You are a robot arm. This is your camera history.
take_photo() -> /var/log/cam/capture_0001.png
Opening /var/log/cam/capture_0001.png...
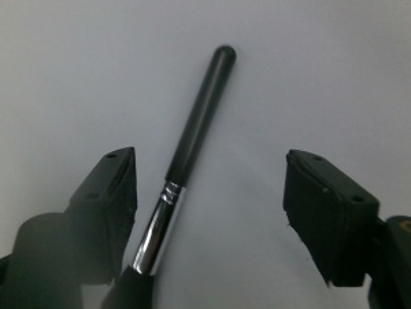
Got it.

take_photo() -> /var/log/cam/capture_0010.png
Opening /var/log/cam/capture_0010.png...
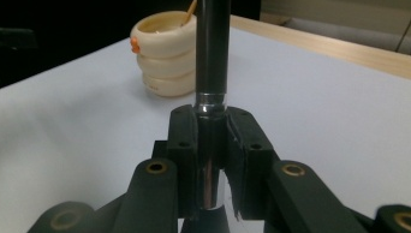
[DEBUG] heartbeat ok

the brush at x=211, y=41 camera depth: 79 millimetres
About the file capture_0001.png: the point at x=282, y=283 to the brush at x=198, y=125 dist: 89 millimetres
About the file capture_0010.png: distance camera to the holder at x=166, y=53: 333 millimetres
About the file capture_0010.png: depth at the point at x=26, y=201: 268 millimetres
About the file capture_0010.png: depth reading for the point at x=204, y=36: 80 millimetres
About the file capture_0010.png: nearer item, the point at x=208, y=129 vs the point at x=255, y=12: the point at x=208, y=129
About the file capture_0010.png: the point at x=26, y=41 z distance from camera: 309 millimetres
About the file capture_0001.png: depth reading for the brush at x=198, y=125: 148 millimetres
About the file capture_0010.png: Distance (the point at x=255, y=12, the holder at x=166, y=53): 1290 millimetres
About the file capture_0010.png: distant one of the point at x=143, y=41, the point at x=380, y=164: the point at x=143, y=41
